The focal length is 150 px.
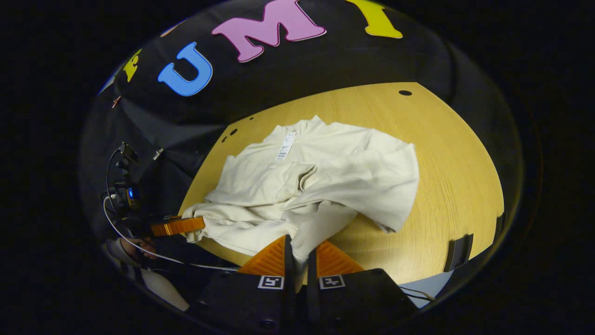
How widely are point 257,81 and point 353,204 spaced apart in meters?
0.70

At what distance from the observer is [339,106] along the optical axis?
0.52 metres

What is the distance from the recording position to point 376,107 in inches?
16.72

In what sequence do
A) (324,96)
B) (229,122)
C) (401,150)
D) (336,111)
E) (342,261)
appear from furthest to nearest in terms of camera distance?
1. (229,122)
2. (324,96)
3. (336,111)
4. (401,150)
5. (342,261)

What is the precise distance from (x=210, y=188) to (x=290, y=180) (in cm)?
40.2

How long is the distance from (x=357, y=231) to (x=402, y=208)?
93 millimetres

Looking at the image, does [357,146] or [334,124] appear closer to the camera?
[357,146]

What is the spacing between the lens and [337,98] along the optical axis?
567 mm

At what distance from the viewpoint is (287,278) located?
7.0 cm

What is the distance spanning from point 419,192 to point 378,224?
0.11m

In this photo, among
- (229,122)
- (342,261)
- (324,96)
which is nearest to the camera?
(342,261)

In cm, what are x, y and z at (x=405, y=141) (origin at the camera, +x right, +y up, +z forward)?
(26.8, 8.5, 29.9)

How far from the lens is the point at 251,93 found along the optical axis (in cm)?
63.5

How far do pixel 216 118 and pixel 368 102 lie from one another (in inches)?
32.98

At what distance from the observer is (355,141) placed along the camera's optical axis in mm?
360

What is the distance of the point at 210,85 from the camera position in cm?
53.2

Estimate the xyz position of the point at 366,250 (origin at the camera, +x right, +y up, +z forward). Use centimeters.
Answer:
(11.4, -15.1, 20.0)

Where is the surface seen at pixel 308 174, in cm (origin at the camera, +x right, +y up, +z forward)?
(2.3, -0.8, 33.9)

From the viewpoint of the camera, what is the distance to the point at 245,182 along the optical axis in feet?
1.43

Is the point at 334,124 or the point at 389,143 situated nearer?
the point at 389,143

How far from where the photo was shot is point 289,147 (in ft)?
1.49

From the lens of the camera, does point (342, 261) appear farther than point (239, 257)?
No

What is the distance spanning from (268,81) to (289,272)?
0.76 metres
